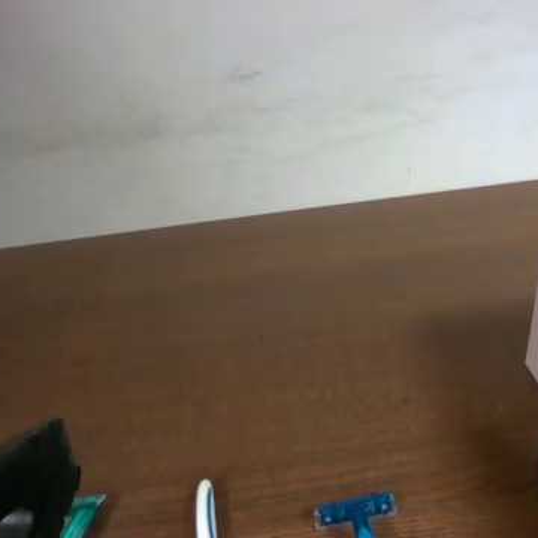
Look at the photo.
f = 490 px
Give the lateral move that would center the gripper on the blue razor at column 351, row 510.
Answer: Right: 2.2 centimetres
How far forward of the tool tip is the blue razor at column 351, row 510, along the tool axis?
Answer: 10.1 centimetres
